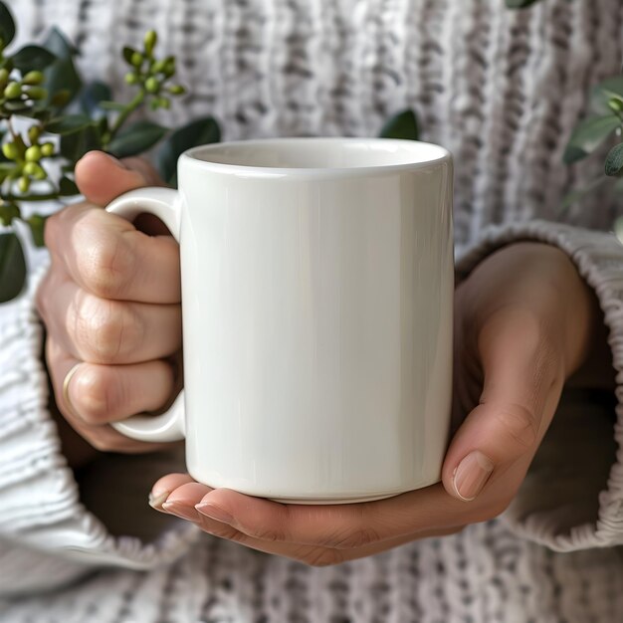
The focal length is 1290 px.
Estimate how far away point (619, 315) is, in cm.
46.8
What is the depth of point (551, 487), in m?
0.529
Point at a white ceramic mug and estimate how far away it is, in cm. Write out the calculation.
Location: (311, 314)
Endpoints: (308, 138), (313, 503)
Size in pixels = sqrt((313 - 308)**2 + (503 - 138)**2) = 365 px
Actual size ~ 11.1 cm
Distance from the camera = focal length * actual size / size in pixels = 1290 * 11.1 / 365 = 39.2 cm
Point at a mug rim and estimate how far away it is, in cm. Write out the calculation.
Location: (311, 170)
Endpoints: (179, 160), (450, 156)
Size in pixels = sqrt((450 - 179)**2 + (160 - 156)**2) = 271 px
Actual size ~ 8.0 cm
Distance from the camera = focal length * actual size / size in pixels = 1290 * 8.0 / 271 = 38.1 cm
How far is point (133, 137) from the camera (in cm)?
50.0
